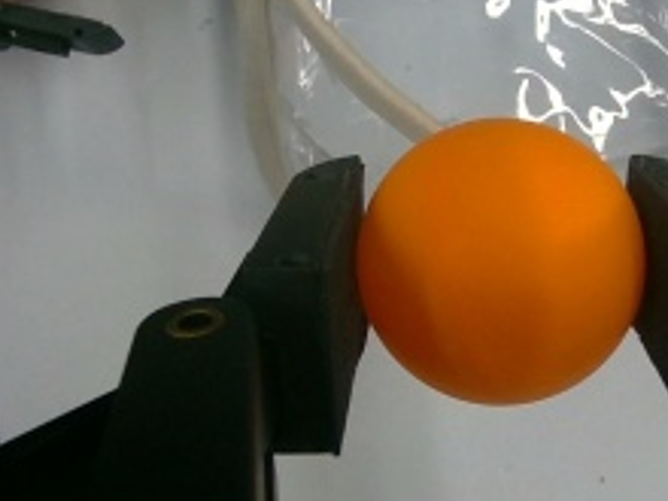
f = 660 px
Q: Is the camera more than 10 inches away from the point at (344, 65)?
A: no
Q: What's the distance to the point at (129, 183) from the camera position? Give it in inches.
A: 14.3 inches
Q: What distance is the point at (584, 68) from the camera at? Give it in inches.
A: 12.7 inches
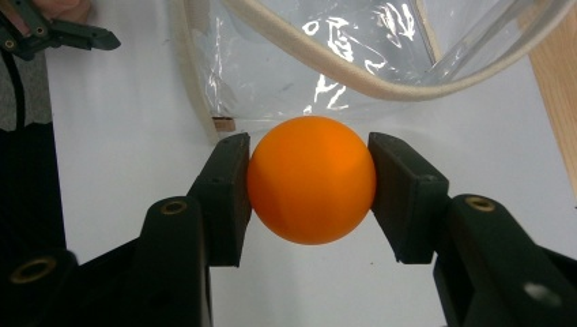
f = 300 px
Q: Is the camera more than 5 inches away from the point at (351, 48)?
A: yes
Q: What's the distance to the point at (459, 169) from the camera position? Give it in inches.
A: 11.4 inches
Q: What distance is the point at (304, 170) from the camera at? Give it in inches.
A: 3.3 inches
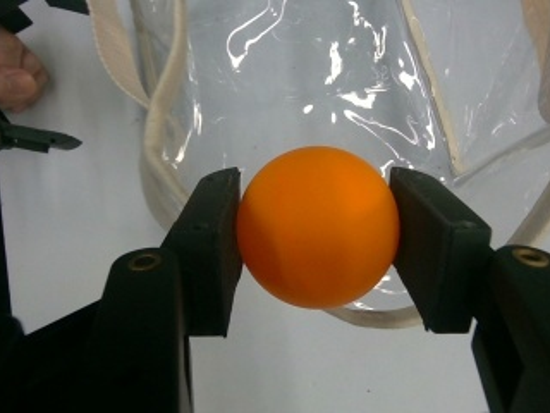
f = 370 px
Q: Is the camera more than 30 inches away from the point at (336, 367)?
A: no
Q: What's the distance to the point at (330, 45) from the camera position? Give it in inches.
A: 13.3 inches
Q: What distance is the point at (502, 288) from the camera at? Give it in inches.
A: 2.6 inches
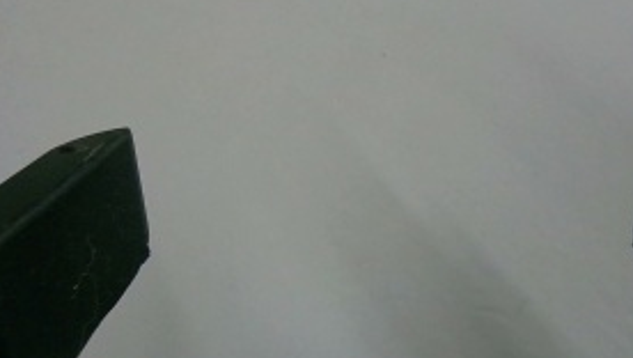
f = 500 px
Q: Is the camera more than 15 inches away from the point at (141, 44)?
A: no
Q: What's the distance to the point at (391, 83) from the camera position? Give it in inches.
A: 7.2 inches
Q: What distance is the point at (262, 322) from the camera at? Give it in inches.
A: 6.0 inches
